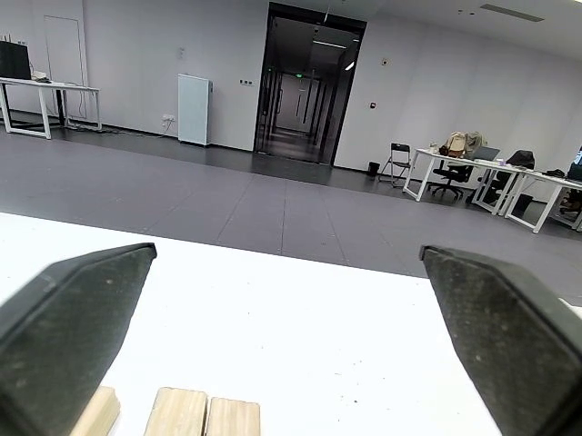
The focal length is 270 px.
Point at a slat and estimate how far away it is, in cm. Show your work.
Position in the image: (178, 412)
Edge pixels: (152, 411), (204, 415)
Apparent size = √((204 − 152)² + (415 − 411)²) = 52 px
Actual size ≈ 3.8 cm
Depth = focal length × actual size / apparent size = 270 × 3.8 / 52 = 19.7 cm
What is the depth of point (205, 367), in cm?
26.0
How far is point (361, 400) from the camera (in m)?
0.255
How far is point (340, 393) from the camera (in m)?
0.257
